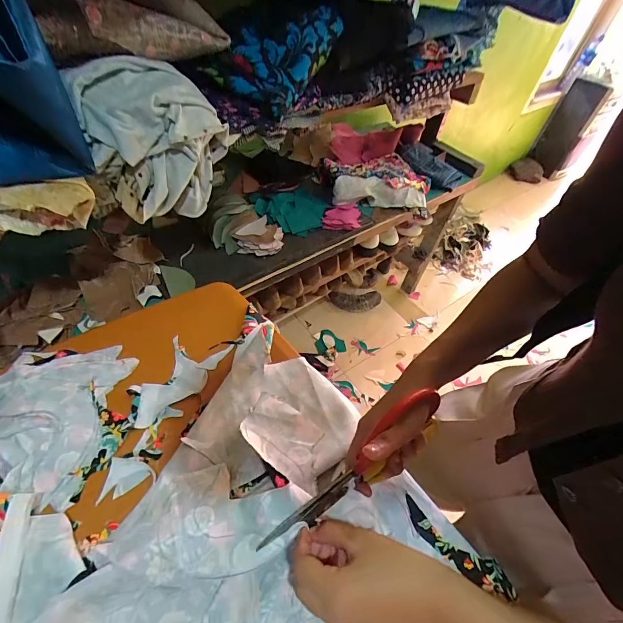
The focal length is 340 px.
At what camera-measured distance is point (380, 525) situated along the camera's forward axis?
1.177 feet

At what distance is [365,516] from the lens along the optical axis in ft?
1.188

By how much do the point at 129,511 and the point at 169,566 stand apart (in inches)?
3.52

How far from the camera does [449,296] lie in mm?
1576

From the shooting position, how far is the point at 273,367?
0.462 metres

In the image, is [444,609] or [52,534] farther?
[52,534]

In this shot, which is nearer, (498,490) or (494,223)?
(498,490)

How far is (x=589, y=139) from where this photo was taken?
2.062 meters

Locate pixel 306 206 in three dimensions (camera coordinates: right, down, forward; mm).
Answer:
(-12, -259, 839)

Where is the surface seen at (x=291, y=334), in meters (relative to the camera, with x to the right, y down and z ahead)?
(-0.077, 0.088, 1.317)

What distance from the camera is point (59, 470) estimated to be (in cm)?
36.5

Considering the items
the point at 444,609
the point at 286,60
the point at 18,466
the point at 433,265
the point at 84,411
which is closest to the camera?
the point at 444,609

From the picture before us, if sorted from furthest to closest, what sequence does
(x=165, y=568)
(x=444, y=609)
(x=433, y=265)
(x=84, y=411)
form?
(x=433, y=265)
(x=84, y=411)
(x=165, y=568)
(x=444, y=609)

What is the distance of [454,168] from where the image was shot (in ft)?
3.364

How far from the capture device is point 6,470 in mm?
350

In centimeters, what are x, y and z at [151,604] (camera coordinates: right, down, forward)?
(-14.3, 26.3, 30.5)

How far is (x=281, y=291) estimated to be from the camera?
3.062 feet

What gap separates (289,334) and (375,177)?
672 mm

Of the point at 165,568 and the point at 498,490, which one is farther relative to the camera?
the point at 498,490

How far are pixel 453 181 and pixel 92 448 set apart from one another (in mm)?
1060

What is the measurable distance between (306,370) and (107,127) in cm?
39.8

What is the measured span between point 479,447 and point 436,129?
1014 mm

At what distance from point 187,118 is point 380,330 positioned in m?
1.100
